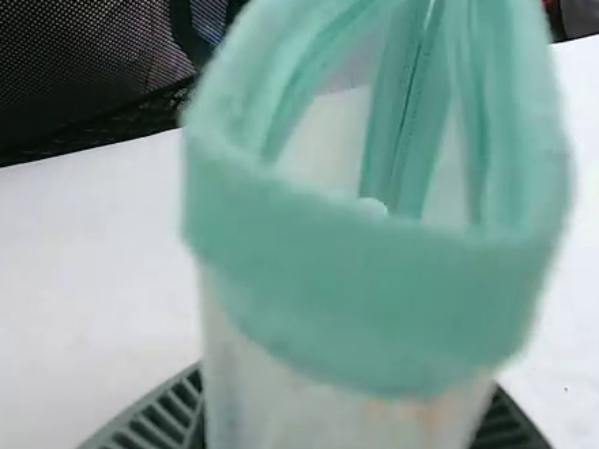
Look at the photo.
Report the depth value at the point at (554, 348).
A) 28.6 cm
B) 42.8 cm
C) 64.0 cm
A

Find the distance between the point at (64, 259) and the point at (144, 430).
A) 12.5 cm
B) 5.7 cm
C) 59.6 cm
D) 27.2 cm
D

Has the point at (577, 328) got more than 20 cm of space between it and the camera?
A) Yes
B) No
A

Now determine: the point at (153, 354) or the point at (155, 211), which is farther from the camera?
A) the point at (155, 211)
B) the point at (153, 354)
A

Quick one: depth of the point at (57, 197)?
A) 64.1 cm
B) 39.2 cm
B

